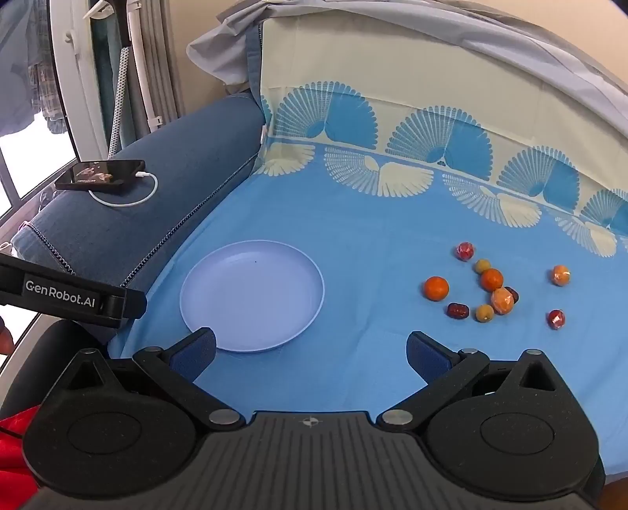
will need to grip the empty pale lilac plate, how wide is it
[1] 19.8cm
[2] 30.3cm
1
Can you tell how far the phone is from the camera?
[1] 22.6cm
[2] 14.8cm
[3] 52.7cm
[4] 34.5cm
4
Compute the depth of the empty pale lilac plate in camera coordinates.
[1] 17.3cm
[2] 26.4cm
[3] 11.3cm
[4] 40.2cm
4
